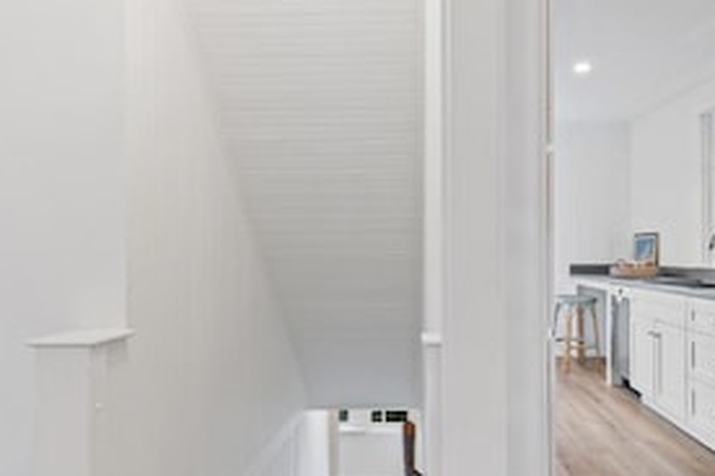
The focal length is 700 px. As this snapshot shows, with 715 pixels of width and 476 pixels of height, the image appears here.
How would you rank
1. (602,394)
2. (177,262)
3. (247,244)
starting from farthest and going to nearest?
(602,394), (247,244), (177,262)

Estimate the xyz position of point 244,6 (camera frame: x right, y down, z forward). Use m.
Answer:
(-0.40, -0.84, 2.66)

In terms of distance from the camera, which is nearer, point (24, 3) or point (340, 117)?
point (24, 3)

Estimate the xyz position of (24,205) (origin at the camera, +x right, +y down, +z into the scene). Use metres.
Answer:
(-1.06, -0.10, 2.34)

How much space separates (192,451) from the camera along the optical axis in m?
2.79

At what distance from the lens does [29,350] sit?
2319mm

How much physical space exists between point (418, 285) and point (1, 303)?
78.9 inches

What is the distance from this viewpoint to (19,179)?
2.35 metres

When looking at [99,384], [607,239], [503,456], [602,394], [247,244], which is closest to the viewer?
[503,456]

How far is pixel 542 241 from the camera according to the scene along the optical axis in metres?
2.33

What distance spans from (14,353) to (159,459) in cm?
59

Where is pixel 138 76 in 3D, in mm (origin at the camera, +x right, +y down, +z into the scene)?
(-703, -520, 2376)

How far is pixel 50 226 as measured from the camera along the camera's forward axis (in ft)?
7.65

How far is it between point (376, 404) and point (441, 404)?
118 inches

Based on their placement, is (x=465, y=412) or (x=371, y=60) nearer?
(x=465, y=412)

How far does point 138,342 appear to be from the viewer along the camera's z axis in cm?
233

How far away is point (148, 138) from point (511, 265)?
129 cm

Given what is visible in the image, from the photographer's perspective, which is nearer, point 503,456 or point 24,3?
point 503,456

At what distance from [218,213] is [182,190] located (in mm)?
375

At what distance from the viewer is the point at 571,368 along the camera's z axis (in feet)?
21.6

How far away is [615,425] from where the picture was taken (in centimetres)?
442

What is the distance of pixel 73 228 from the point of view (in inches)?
91.5

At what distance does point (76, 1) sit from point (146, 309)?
1009mm
